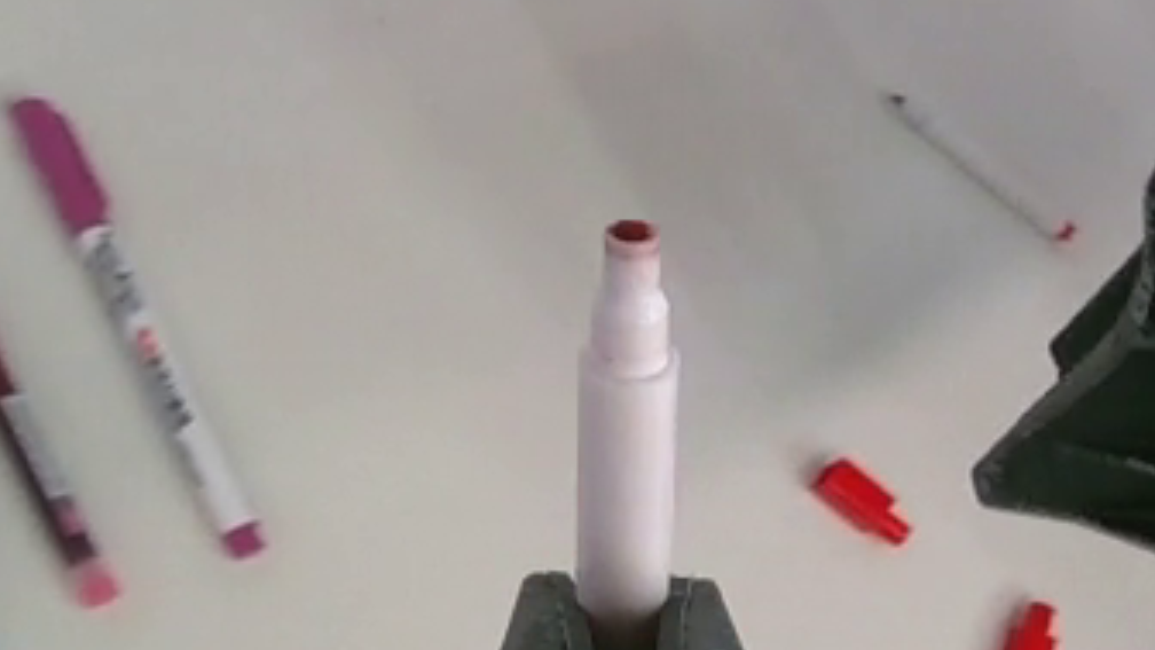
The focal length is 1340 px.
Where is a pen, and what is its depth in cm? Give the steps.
Pixel: (49, 139)
Edge pixels: (29, 98), (253, 555)
Size in the image = √((253 - 29)² + (555 - 98)²) = 509 px
Actual size ≈ 14.2 cm
Depth = focal length × actual size / size in the image = 1340 × 14.2 / 509 = 37.4 cm
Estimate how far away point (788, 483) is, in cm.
43.3
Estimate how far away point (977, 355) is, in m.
0.48
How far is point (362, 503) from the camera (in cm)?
37.8
